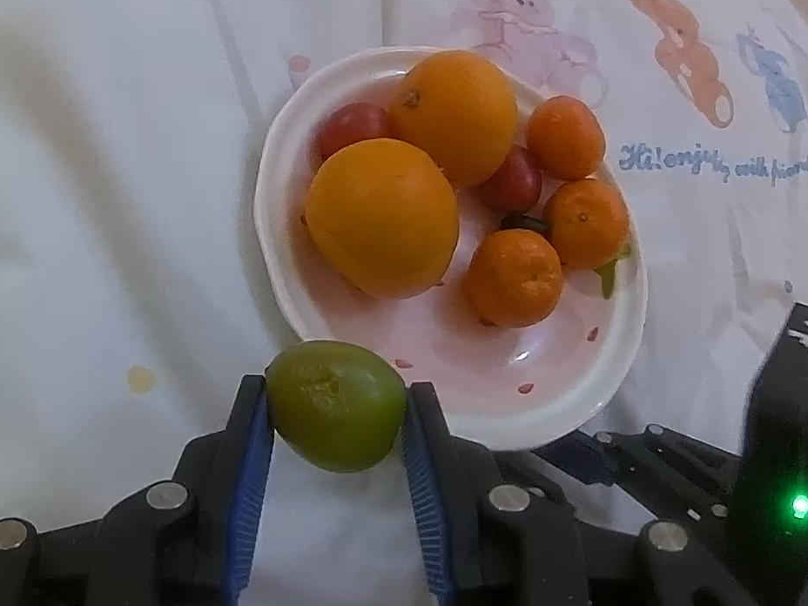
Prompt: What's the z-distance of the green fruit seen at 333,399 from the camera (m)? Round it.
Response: 0.11 meters.

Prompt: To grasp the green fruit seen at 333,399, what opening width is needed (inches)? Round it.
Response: 1 inch.

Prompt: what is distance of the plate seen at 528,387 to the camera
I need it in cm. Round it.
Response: 22 centimeters.

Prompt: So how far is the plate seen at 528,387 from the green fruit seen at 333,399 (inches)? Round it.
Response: 6 inches.

